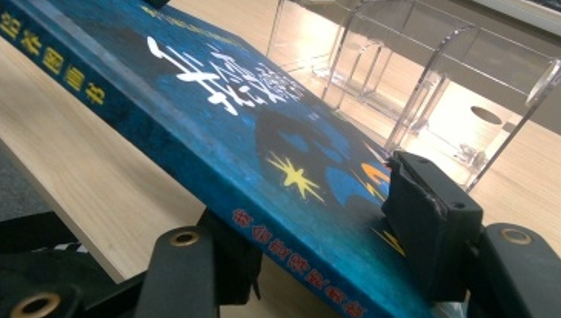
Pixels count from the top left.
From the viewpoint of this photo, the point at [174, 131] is 0.066 m away.
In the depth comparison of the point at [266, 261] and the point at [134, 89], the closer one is the point at [134, 89].
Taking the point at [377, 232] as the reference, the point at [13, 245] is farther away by 0.301 m.
